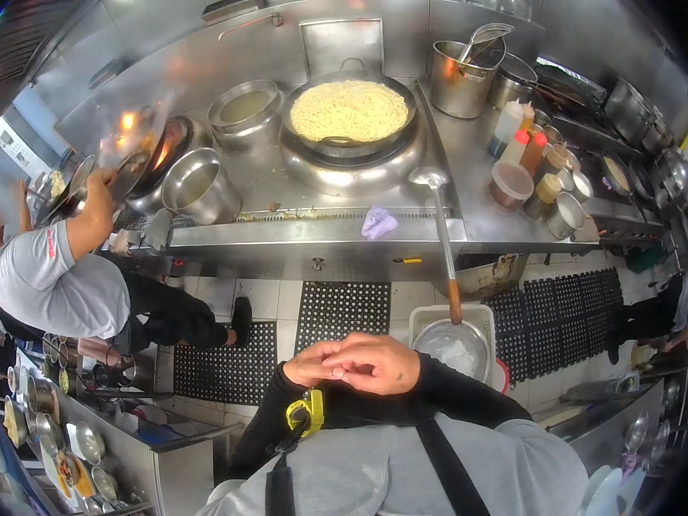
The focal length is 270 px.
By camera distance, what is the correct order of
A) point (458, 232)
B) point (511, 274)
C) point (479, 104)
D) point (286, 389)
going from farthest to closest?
1. point (511, 274)
2. point (479, 104)
3. point (458, 232)
4. point (286, 389)

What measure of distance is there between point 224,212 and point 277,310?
0.797 meters

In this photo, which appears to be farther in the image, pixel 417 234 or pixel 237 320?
pixel 237 320

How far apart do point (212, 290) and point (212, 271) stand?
0.420 ft

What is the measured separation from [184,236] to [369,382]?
809 millimetres

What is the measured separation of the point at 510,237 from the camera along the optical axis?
2.323 feet

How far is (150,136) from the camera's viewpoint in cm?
84.7

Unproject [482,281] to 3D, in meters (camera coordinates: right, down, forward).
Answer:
(0.563, 0.093, 0.967)

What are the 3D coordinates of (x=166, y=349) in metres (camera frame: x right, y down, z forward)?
(-1.153, 0.604, 1.371)

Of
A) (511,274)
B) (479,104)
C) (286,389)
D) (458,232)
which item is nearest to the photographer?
(286,389)

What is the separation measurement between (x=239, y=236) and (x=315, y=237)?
255mm

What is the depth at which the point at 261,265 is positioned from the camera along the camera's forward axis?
1.549 metres

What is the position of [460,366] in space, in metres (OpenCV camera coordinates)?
(0.462, 0.418, 0.903)

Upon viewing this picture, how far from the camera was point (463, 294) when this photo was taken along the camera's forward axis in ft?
3.484

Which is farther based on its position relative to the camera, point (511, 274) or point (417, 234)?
point (511, 274)

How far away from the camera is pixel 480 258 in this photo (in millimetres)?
1170

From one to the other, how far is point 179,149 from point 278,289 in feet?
3.162

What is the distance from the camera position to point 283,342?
4.518ft

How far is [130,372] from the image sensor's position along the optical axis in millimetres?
942

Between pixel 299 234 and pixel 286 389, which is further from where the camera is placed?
pixel 299 234

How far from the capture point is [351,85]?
0.815 m

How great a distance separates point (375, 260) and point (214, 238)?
0.909 meters

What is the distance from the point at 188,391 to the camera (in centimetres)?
127.9
